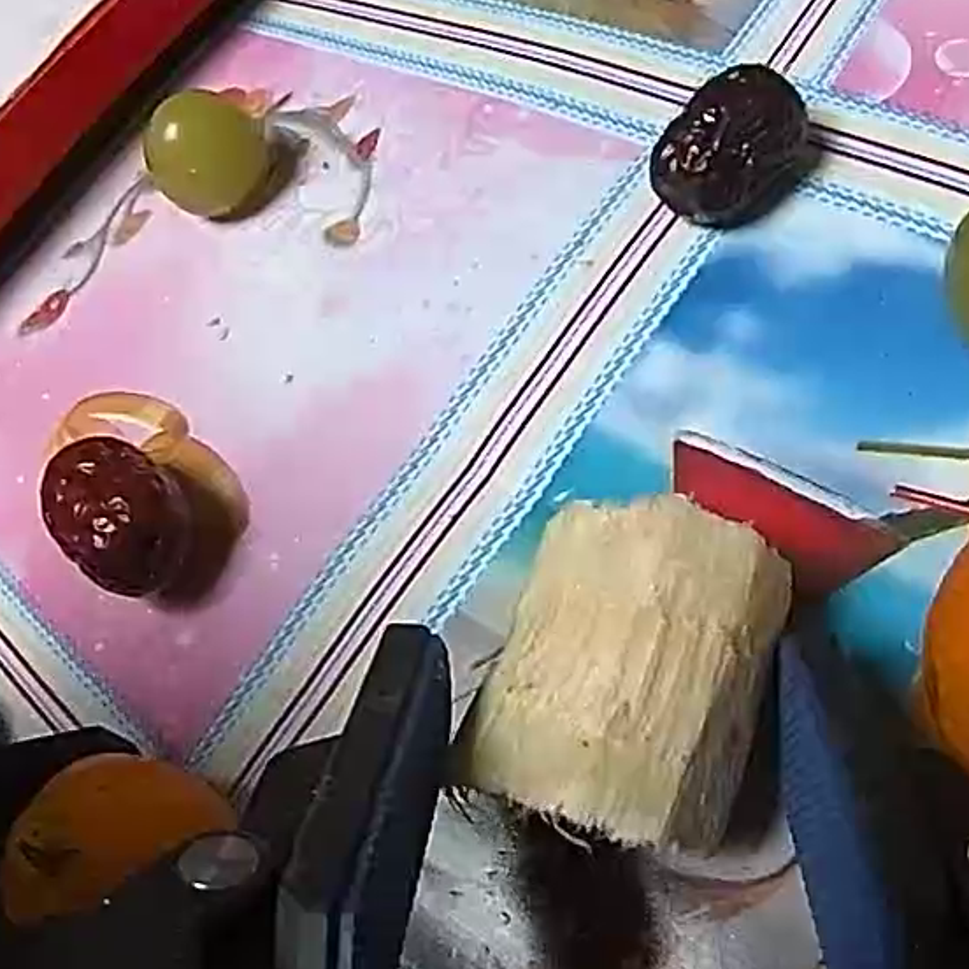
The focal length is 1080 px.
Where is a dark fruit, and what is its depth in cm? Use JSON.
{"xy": [734, 150], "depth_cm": 16.1}
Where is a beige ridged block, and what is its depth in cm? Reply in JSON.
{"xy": [618, 711], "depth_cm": 10.4}
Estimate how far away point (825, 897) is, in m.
0.09
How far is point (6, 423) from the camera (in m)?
0.19
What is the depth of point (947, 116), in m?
0.17
